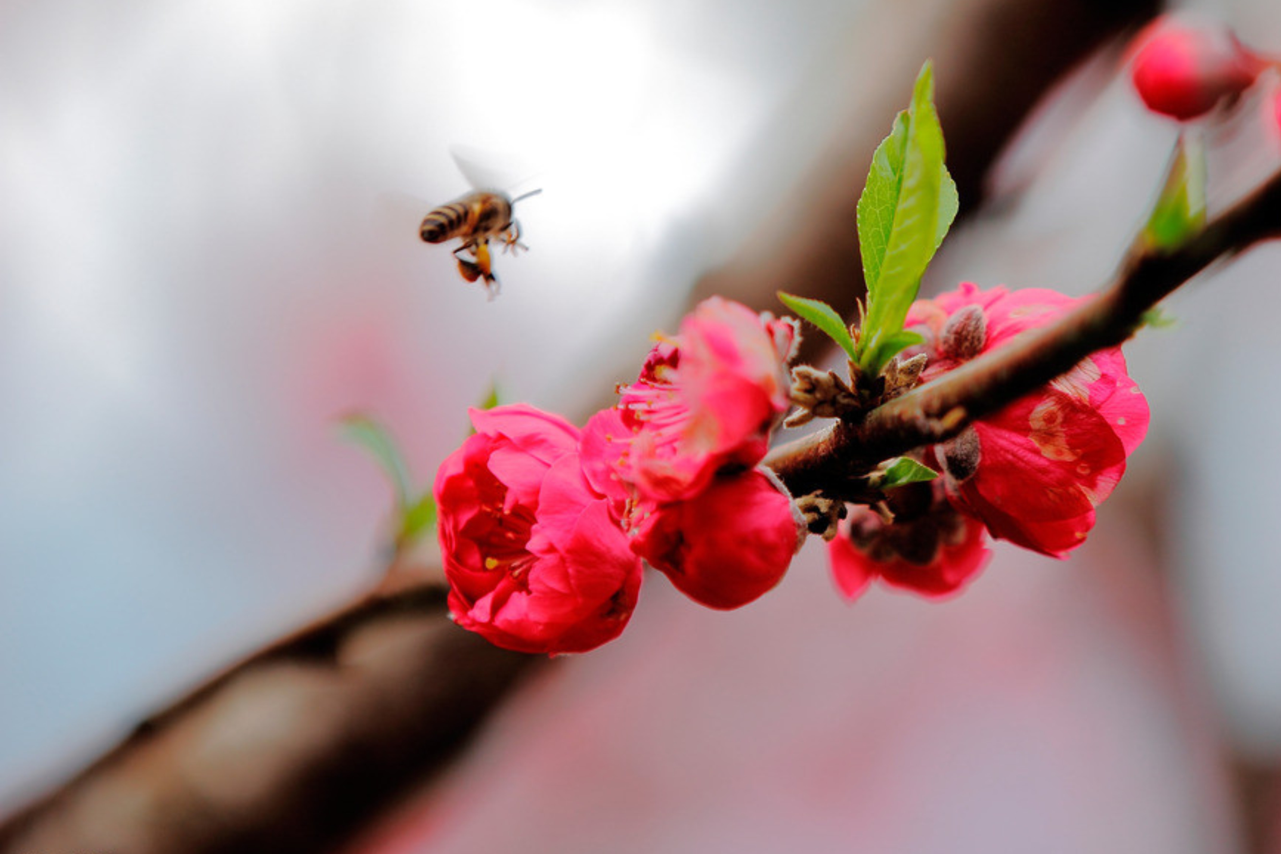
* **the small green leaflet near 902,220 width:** 0.011 m.
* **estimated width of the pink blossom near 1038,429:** 0.033 m.
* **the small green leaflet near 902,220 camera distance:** 0.117 m.
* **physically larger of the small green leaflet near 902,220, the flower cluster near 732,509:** The flower cluster.
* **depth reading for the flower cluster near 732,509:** 0.114 m.
